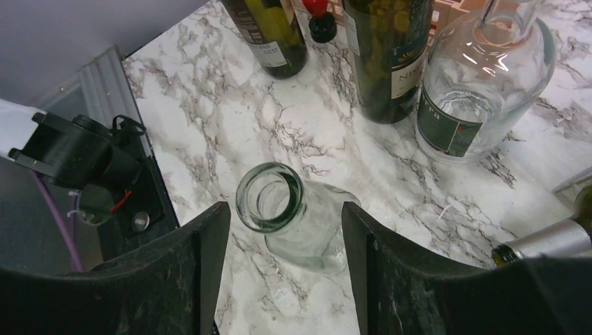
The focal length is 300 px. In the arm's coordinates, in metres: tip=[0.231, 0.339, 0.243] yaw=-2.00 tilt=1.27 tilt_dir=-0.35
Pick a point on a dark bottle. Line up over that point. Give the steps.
Dark bottle: pixel (264, 17)
Spot straight below the gripper: (287, 207)
Offset right in the image ≈ -0.060 m
Offset up in the image ≈ 0.253 m
Image right, in the arm's axes = (cos(yaw), sin(yaw)) = (cos(-2.00), sin(-2.00)) = (-0.416, -0.909)
Image up, in the arm's axes = (-sin(yaw), cos(yaw)) = (0.909, -0.416)
Move = offset right × image right + offset up × image up = -0.060 × (-0.416, -0.909) + 0.253 × (0.909, -0.416) = (0.255, -0.051) m
Goal = tip + move = (0.231, 0.339) + (0.255, -0.051) = (0.486, 0.288) m
Distance to move = √(0.255² + (-0.051)²) = 0.260 m
Lined up to begin with (within 0.02 m)? 0.260 ≥ 0.02, so no
